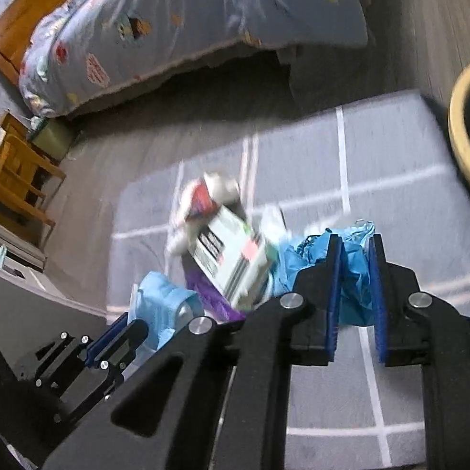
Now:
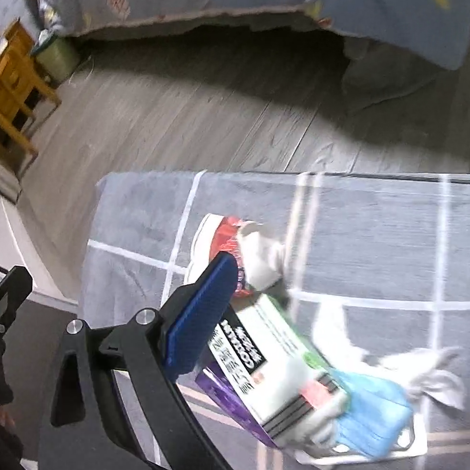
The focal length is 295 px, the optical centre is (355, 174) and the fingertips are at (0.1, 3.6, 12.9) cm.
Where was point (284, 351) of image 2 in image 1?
[233, 233]
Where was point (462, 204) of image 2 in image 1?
[355, 121]
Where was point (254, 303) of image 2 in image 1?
[217, 214]
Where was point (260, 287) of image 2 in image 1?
[220, 201]
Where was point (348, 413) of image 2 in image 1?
[277, 263]
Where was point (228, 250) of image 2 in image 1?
[202, 195]
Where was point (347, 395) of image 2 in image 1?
[269, 246]
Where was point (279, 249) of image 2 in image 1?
[235, 185]
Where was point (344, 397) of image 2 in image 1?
[266, 246]
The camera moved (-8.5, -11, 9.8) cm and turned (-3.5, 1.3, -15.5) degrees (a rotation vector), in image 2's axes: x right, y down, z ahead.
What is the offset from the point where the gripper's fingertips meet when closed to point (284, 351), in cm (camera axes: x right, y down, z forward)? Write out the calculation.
Same point in image 1: (233, 233)
Lens distortion: too large to triangulate
Depth ≈ 16.5 cm
Right of the camera ≈ -4.7 cm
Down from the camera ≈ 11.7 cm
From the fingertips = (right, down, depth) - fingertips = (-4.7, 11.7, 16.5) - (0.1, 3.6, 12.9) = (-4.8, 8.1, 3.6) cm
Would closing now pinch that exact spot? no
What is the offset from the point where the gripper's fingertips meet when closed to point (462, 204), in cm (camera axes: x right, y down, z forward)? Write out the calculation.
Same point in image 1: (355, 121)
Lens distortion: small
Without the rotation = (355, 121) rotated by (3.5, -1.3, 15.5) degrees = (365, 103)
Disparity in y = 103 - 204 = -101 px
Pixels from centre = 103 - 174 = -71 px
Depth = (focal length · move down - pixels from centre · move ahead) / disparity = (295 · (-11) - (-71) · 9.8) / (-101) = (-3245 - (-695.8)) / (-101) = -2549.2 / (-101) = 25.2 cm
Right of the camera ≈ 9.6 cm
Down from the camera ≈ 2.7 cm
From the fingertips = (right, down, depth) - fingertips = (9.6, 2.7, 25.2) - (0.1, 3.6, 12.9) = (9.5, -0.9, 12.3) cm
Would closing now pinch that exact spot? no
